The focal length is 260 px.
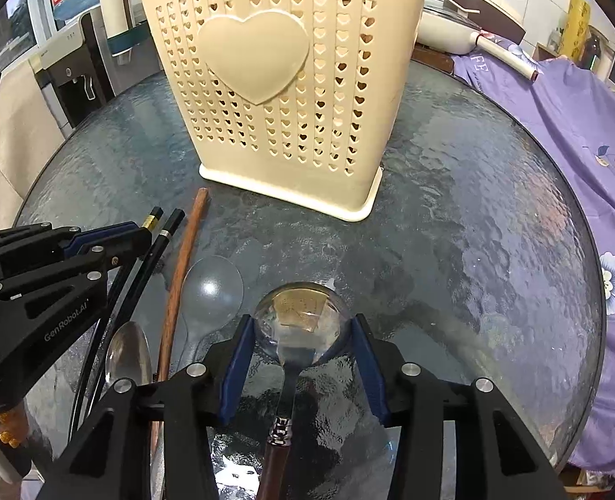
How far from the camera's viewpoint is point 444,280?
0.473 feet

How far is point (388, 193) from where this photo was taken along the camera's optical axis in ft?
0.59

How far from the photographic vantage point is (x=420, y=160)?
203 mm

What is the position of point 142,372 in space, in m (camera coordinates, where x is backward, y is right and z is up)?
(-0.099, -0.082, -0.061)

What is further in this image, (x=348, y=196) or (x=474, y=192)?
(x=474, y=192)

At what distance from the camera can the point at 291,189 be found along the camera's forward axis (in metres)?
0.17

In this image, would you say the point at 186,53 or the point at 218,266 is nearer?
the point at 186,53

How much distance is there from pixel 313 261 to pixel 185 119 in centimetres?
12.6

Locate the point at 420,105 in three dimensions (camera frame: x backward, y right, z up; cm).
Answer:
(-26.7, 14.3, 18.3)

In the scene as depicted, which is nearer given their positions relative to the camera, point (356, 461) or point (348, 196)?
point (356, 461)

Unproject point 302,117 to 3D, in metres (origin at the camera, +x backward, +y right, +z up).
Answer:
(-0.115, -0.002, 0.065)

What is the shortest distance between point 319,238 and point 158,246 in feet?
0.34

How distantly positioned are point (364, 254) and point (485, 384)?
0.339ft

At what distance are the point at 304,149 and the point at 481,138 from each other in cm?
25.0

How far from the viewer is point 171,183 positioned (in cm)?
18.6

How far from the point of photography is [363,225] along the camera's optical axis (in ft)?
0.54

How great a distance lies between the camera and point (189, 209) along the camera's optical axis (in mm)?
171

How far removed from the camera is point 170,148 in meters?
0.21

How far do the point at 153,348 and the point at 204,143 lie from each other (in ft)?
0.45

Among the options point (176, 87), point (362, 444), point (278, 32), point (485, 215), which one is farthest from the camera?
point (485, 215)

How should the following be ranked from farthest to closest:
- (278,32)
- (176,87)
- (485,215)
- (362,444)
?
(485,215) → (176,87) → (362,444) → (278,32)

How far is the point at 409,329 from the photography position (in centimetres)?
12.9

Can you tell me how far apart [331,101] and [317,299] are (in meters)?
0.09
